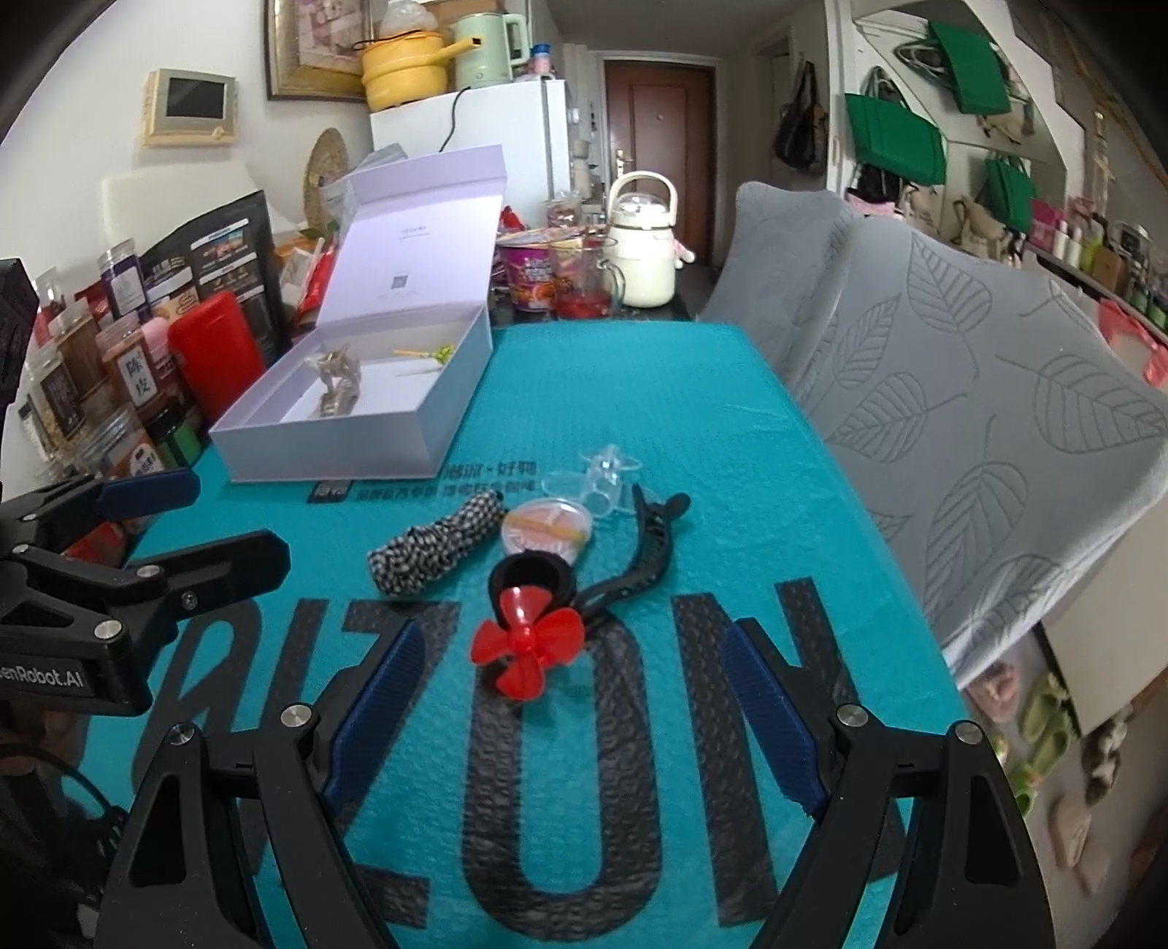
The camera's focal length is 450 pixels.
**If I stand where the camera is, which way do I move my hand to go from the black hair clip to the checked scrunchie, right or left?**
Left.

**Which is horizontally closer to the image's left edge, the checked scrunchie or the black hair clip?**
The checked scrunchie.

**Panning which way, left or right, would be a mistake if you want the open white box at 351,445 centred in the shot?**
Right.

**Is a leftward sweep from the image centre the one that risks meeting the open white box at 351,445?**
Yes.

